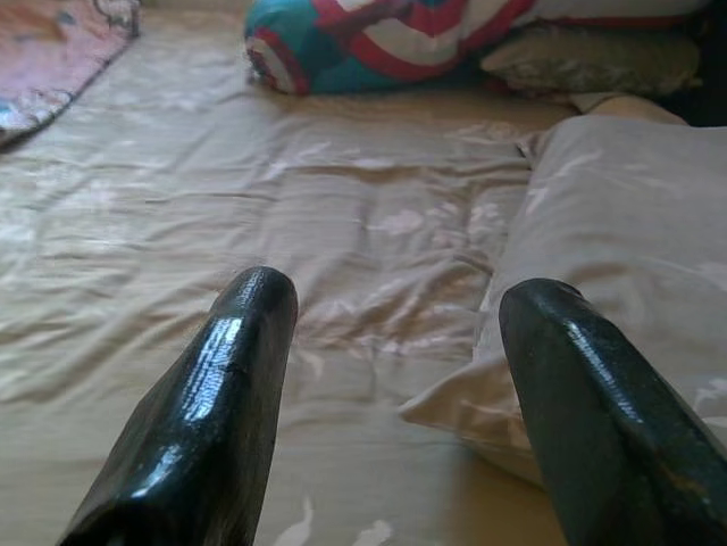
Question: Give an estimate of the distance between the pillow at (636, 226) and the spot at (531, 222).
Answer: Somewhere around 107 mm.

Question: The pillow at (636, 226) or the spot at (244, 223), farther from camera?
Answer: The spot at (244, 223) is farther.

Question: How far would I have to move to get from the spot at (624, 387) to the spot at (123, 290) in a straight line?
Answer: They're about 545 mm apart.

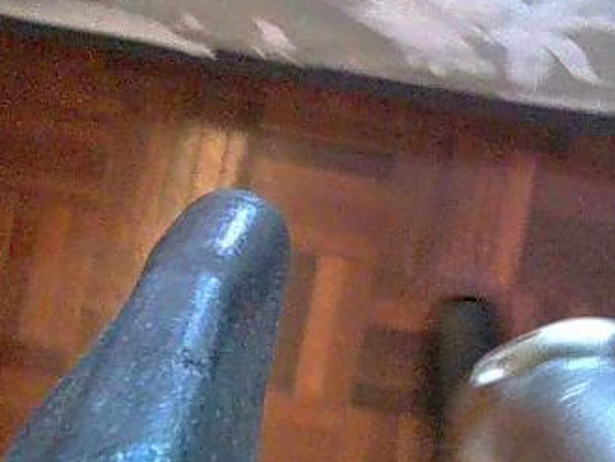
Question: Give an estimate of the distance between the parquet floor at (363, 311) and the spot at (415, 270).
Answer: Somewhere around 64 mm.

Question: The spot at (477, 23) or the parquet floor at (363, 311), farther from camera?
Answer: The parquet floor at (363, 311) is farther.

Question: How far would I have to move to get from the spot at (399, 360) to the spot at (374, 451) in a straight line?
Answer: They're about 90 mm apart.

